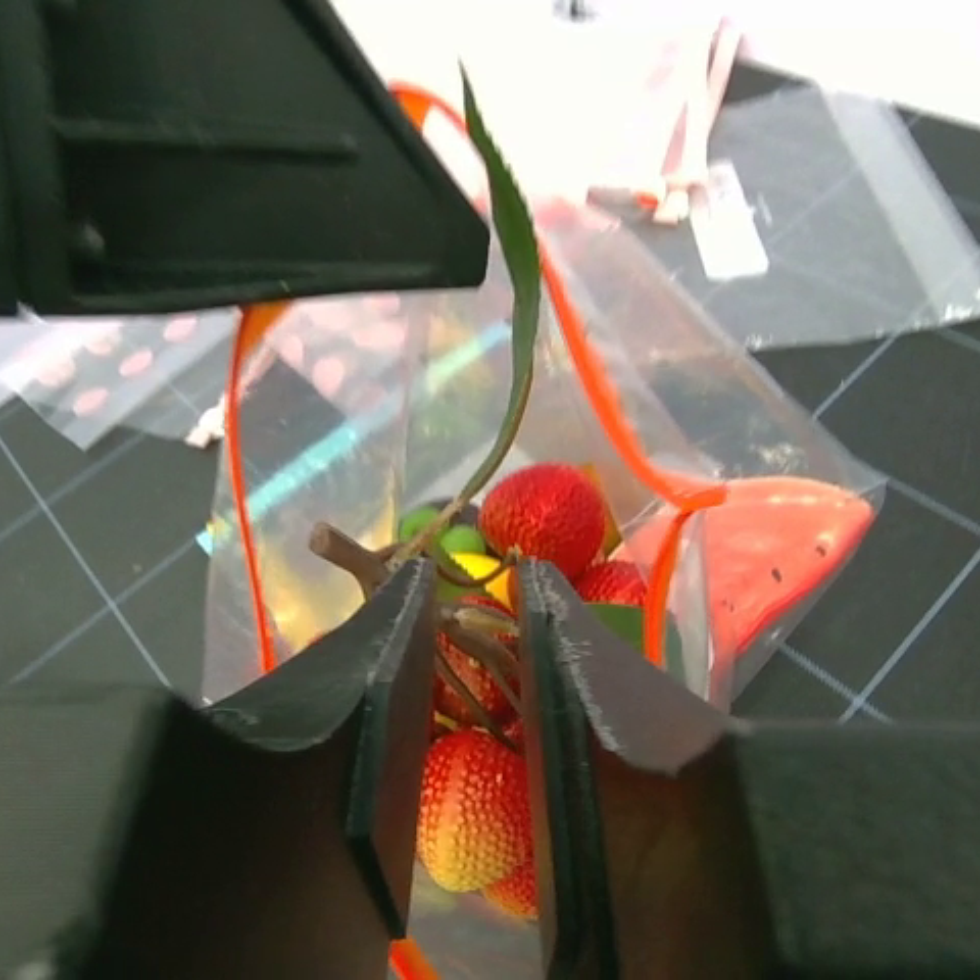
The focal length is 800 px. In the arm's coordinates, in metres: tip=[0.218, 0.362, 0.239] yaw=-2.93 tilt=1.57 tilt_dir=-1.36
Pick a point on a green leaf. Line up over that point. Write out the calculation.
Green leaf: at (515, 233)
Where the gripper would land: (589, 883)
Offset right in the picture: about 0.015 m (measured parallel to the ground, though from here the point appears left of the landing spot)
Offset up in the picture: about 0.048 m
Picture right, in the arm's axes = (cos(yaw), sin(yaw)) = (cos(-2.93), sin(-2.93)) = (-0.978, -0.210)
Picture up, in the arm's axes = (-sin(yaw), cos(yaw)) = (0.210, -0.978)
Move = offset right * picture right + offset up * picture up = 0.015 * (-0.978, -0.210) + 0.048 * (0.210, -0.978) = (-0.005, -0.050) m
Target = tip + move = (0.218, 0.362) + (-0.005, -0.050) = (0.213, 0.312) m
Distance to move = sqrt((-0.005)^2 + (-0.050)^2) = 0.050 m
Lined up before moving (within 0.02 m)? 0.050 >= 0.02, so no
